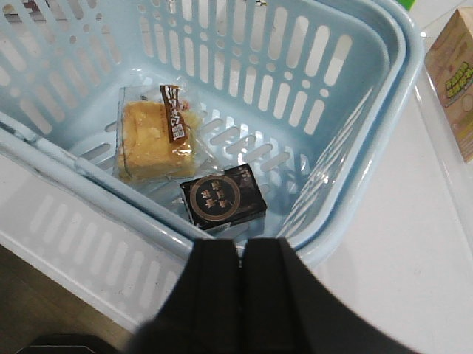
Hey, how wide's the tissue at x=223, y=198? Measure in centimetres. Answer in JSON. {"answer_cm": 7.3}
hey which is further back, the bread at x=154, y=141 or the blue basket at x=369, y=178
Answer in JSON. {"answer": "bread"}
